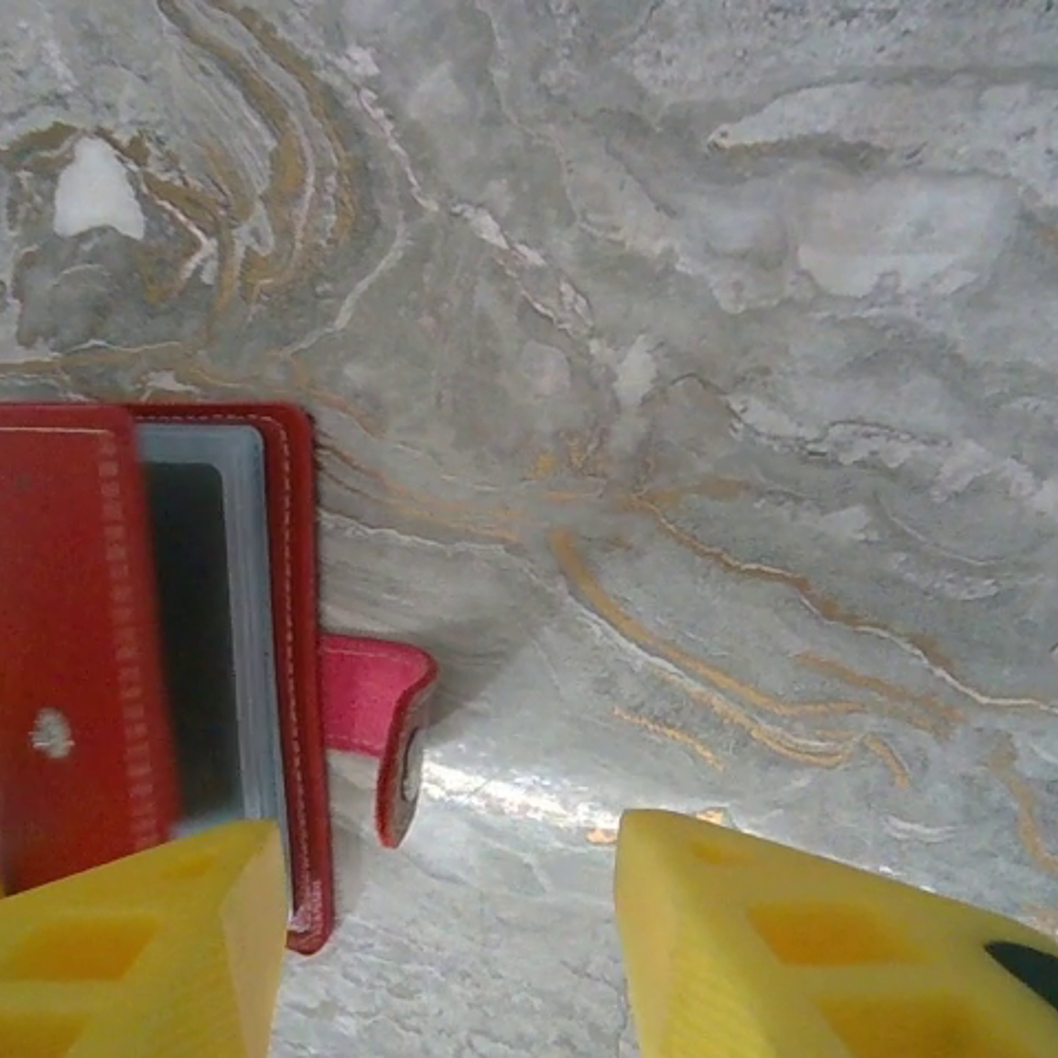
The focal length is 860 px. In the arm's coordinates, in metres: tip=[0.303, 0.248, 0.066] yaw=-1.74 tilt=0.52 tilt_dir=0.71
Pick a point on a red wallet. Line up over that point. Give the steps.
Red wallet: at (38, 483)
Going straight down, the gripper lands at: (575, 714)
Offset right in the picture ≈ -0.070 m
Offset up in the picture ≈ 0.039 m
Picture right, in the arm's axes = (cos(yaw), sin(yaw)) = (cos(-1.74), sin(-1.74)) = (-0.168, -0.986)
Picture up, in the arm's axes = (-sin(yaw), cos(yaw)) = (0.986, -0.168)
Move = offset right * picture right + offset up * picture up = -0.070 * (-0.168, -0.986) + 0.039 * (0.986, -0.168) = (0.050, 0.062) m
Target = tip + move = (0.303, 0.248) + (0.050, 0.062) = (0.353, 0.310) m
Length of the move = sqrt(0.050^2 + 0.062^2) = 0.080 m
Lined up already (within 0.02 m)? 0.080 >= 0.02, so no
